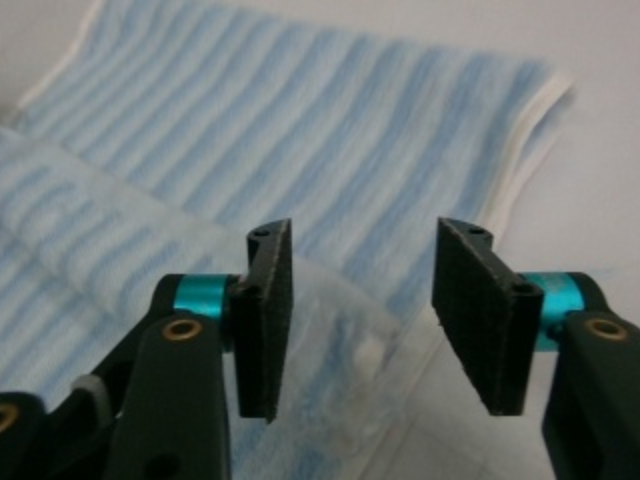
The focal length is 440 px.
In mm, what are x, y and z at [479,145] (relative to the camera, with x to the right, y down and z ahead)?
(56, -34, 154)

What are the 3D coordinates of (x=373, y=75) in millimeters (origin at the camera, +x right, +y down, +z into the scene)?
(23, -71, 186)

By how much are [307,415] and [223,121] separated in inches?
5.25

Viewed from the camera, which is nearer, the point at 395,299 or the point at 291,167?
the point at 395,299

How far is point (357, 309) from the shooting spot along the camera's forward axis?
0.408 feet

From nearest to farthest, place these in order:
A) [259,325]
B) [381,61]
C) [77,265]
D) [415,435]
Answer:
[259,325]
[415,435]
[77,265]
[381,61]

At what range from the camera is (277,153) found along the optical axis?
0.582 feet

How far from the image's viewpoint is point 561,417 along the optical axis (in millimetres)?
65

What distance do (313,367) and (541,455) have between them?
5.9cm

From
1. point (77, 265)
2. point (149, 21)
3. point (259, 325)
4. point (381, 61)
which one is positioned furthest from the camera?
point (149, 21)

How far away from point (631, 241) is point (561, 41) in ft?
0.293

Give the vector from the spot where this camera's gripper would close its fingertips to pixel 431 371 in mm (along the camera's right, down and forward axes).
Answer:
(22, 30, 8)

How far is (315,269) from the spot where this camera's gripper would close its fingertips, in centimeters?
3.1

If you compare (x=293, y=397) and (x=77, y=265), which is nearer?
(x=293, y=397)

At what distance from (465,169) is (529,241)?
0.111 ft

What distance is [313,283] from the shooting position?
0.437 feet

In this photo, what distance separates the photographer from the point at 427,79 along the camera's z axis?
176mm

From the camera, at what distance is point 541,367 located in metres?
0.101

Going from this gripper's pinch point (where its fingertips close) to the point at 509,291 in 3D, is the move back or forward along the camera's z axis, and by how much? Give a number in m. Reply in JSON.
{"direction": "back", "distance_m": 0.048}

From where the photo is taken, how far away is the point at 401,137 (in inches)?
6.49

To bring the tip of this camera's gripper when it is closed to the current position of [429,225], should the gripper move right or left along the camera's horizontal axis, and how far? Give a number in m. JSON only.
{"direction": "right", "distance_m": 0.027}

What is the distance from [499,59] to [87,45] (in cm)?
24.1

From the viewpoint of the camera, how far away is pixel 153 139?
204 mm

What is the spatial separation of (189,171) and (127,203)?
29 millimetres

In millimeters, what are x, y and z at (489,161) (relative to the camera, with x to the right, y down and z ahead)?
(58, -27, 149)

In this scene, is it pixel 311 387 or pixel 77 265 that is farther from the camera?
pixel 77 265

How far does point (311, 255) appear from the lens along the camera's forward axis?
149mm
